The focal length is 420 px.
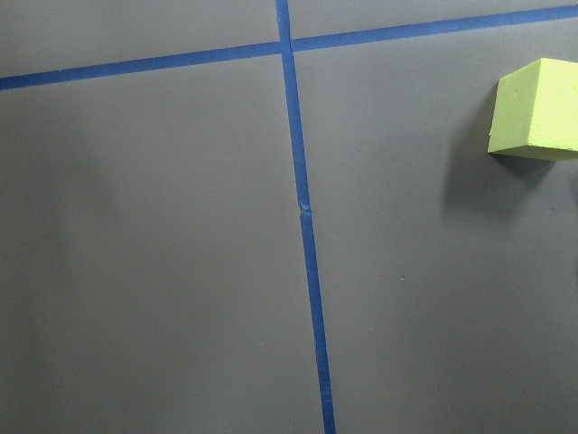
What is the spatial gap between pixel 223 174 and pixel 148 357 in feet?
0.57

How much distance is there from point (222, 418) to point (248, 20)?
342 millimetres

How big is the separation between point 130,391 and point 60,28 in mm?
316

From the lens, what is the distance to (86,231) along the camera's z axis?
36.1 centimetres

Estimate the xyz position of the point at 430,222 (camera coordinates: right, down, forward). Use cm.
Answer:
(11.9, 0.3, 35.5)

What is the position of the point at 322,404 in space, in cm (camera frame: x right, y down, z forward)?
(3.0, 16.5, 37.4)

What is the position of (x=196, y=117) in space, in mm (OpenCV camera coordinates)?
(-77, -84, 349)

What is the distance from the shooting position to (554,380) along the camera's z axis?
1.205 feet

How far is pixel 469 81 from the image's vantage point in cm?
34.2

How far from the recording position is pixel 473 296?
0.36m

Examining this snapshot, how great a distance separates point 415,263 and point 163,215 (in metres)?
0.22

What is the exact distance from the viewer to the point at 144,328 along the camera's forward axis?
36.9 cm

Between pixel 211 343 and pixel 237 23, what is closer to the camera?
pixel 237 23

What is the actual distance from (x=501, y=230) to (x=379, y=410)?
0.19m

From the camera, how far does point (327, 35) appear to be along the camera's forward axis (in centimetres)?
34.0

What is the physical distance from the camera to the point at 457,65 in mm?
341

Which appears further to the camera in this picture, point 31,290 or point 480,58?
point 31,290

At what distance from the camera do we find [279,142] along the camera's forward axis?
1.148ft

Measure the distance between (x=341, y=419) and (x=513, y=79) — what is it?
315mm

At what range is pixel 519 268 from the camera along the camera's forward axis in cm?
35.8
